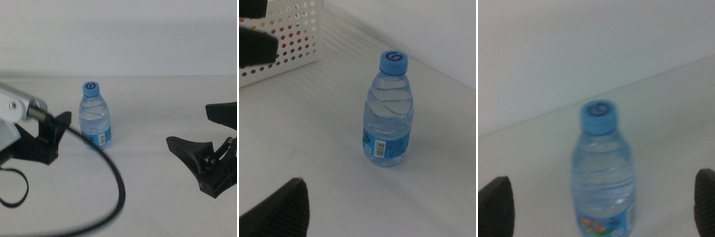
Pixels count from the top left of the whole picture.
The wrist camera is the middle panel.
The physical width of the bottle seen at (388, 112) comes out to 6.1 centimetres.
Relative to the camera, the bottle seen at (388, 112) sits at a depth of 35.8 centimetres.
